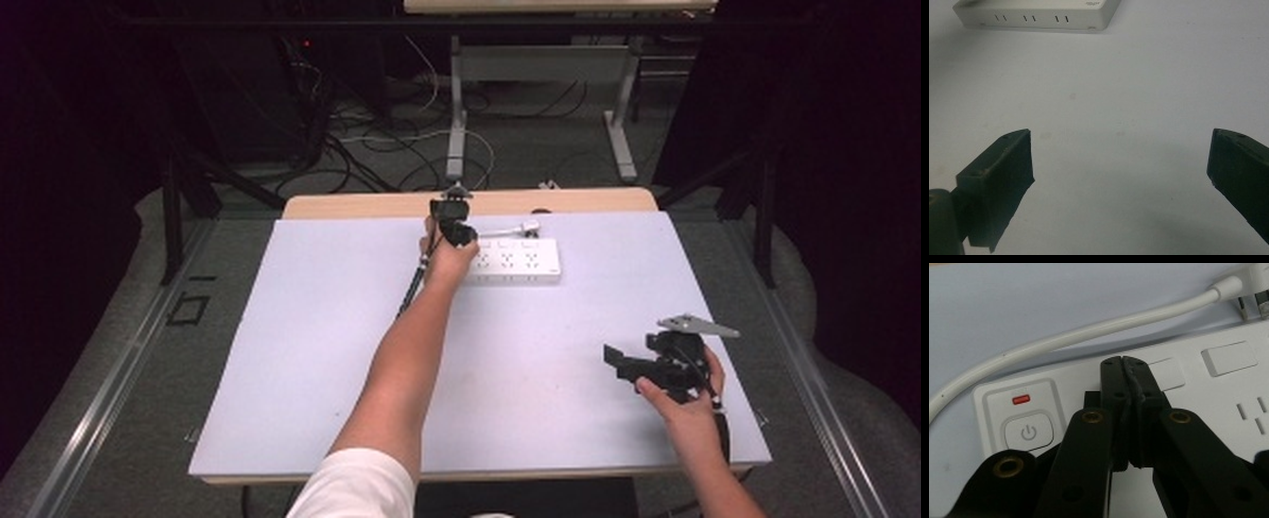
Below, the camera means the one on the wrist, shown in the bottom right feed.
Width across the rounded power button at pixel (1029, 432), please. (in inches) About 0.7 in across.
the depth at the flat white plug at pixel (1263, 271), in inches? Approximately 5.5 in.
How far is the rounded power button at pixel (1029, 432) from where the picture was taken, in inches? I'd estimate 3.9 in.
